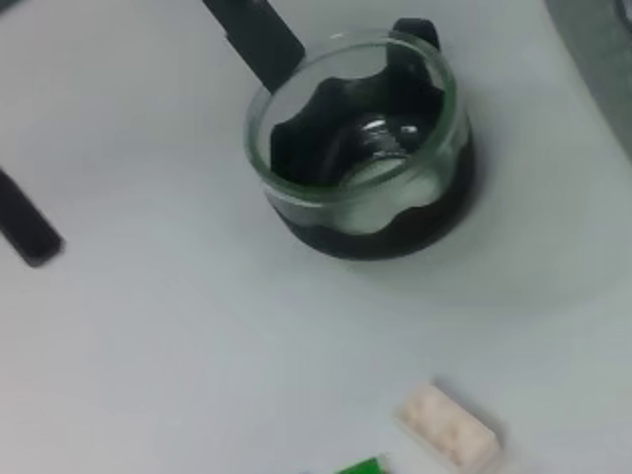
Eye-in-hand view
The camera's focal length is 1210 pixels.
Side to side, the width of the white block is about 16 millimeters.
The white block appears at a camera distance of 373 millimeters.
